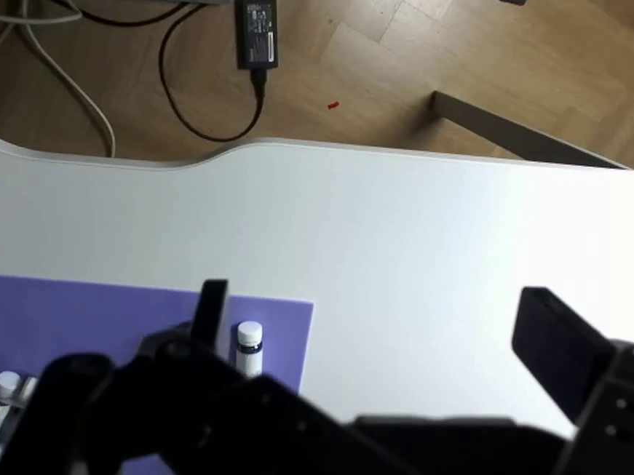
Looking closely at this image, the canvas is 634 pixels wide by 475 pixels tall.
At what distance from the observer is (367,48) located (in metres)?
1.40

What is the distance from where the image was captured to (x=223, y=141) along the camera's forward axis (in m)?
1.39

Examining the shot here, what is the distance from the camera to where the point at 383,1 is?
53.41 inches

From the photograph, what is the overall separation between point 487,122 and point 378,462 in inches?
47.16

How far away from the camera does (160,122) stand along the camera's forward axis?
1.34 metres

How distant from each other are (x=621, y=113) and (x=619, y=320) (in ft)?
4.08

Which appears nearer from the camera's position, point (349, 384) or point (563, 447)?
point (563, 447)

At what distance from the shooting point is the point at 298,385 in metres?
0.53

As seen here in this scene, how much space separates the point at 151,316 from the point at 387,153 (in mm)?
254

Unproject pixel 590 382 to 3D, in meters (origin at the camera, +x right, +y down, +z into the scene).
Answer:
(0.064, 0.034, 0.130)

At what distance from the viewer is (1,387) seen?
1.503ft

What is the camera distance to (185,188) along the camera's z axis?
43.5 cm

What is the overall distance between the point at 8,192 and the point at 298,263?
24.8cm

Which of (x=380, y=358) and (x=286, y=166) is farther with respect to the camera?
(x=380, y=358)

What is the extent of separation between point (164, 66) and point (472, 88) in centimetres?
81.6

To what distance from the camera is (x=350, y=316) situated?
51.0 cm

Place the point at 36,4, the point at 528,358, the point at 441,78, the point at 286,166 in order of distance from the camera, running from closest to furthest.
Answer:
the point at 528,358 < the point at 286,166 < the point at 36,4 < the point at 441,78

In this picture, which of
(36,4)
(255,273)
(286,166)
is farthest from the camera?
(36,4)

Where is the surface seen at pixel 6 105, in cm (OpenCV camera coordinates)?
(-76.2, -32.7, 126.1)

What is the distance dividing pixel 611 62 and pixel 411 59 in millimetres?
557

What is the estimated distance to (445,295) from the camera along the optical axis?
1.698 ft

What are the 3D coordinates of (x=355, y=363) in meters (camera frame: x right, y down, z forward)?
(0.038, 0.125, 0.534)

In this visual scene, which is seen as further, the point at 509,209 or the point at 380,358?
the point at 380,358
